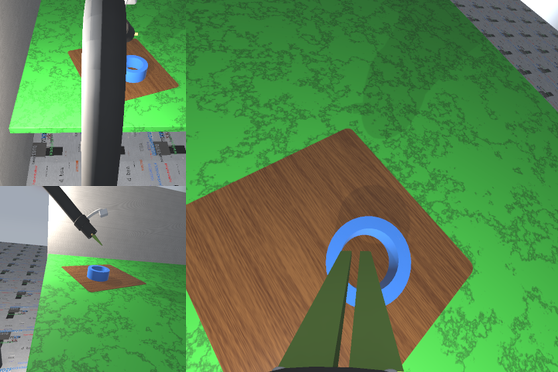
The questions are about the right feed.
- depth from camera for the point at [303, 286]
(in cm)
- 24.7 centimeters
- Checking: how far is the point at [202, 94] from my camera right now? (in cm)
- 35.2 centimeters
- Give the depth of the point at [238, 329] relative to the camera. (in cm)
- 21.7 centimeters
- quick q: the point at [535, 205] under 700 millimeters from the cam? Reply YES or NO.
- YES
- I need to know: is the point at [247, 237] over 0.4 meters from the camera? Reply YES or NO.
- NO
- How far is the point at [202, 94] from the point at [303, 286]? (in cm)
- 40.8 centimeters
